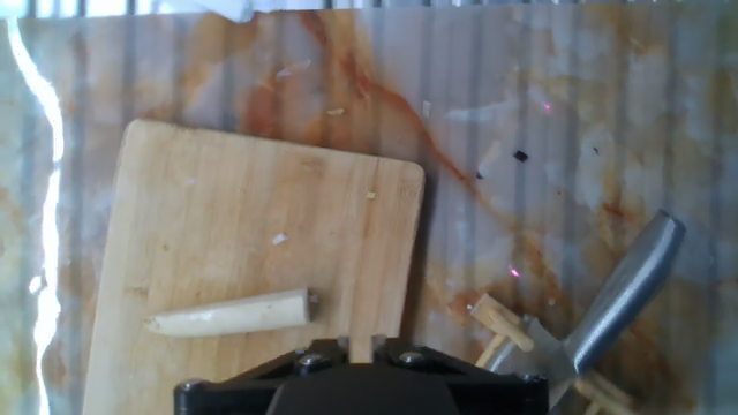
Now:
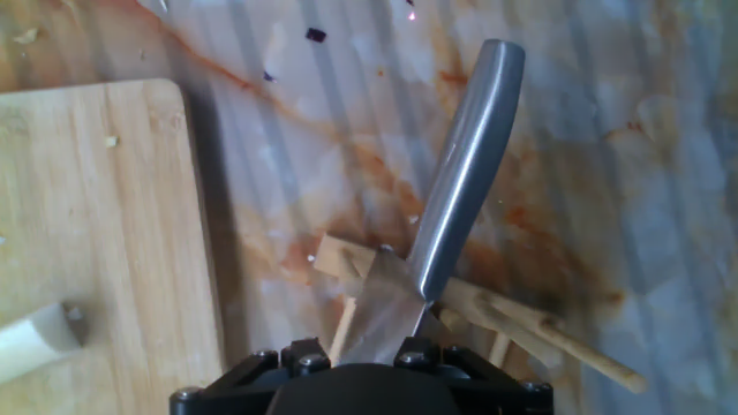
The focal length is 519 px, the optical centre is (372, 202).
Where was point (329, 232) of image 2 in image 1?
[488, 293]
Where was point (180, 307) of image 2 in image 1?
[380, 315]
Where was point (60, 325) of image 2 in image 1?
[309, 305]
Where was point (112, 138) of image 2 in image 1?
[372, 193]
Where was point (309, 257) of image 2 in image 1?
[468, 306]
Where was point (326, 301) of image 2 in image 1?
[471, 341]
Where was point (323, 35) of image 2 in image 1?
[526, 157]
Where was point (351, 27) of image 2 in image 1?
[546, 155]
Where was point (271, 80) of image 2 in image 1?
[480, 178]
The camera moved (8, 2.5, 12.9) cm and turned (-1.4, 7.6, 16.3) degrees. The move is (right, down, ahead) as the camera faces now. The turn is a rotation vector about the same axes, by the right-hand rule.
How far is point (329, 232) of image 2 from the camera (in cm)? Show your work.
Same point in image 1: (488, 293)
Lens distortion: small
Without the rotation = (488, 293) rotated by (1.4, -7.6, -16.3) degrees = (436, 253)
Disparity in x = 436 − 329 = 107 px
Pixels from centre = 436 − 372 = 64 px
Depth = (focal length × move right − pixels from centre × move ahead) ÷ disparity = (519 × 8 − 64 × 12.9) ÷ 107 = (4152 − 825.6) ÷ 107 = 3326.4 ÷ 107 = 31.1 cm
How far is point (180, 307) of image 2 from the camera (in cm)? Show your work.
Same point in image 1: (380, 315)
Lens distortion: small
Without the rotation = (380, 315) rotated by (1.4, -7.6, -16.3) degrees = (342, 305)
Disparity in x = 342 − 180 = 162 px
Pixels from centre = 342 − 372 = -30 px
Depth = (focal length × move right − pixels from centre × move ahead) ÷ disparity = (519 × 8 − (-30) × 12.9) ÷ 162 = (4152 − (-387)) ÷ 162 = 4539 ÷ 162 = 28.0 cm
